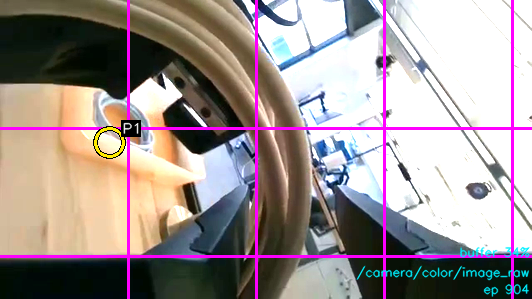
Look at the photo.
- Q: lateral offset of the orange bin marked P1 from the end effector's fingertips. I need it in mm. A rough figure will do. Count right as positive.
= -238
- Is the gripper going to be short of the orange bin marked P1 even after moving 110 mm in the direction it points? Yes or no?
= yes
